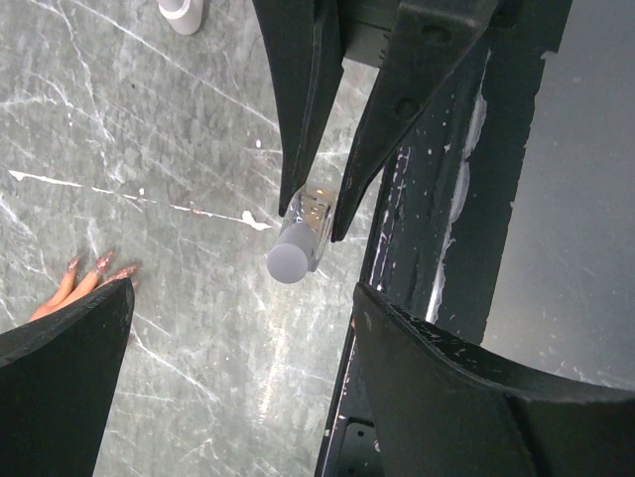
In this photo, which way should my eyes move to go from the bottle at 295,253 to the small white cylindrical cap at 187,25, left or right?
left

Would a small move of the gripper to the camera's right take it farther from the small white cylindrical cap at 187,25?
yes

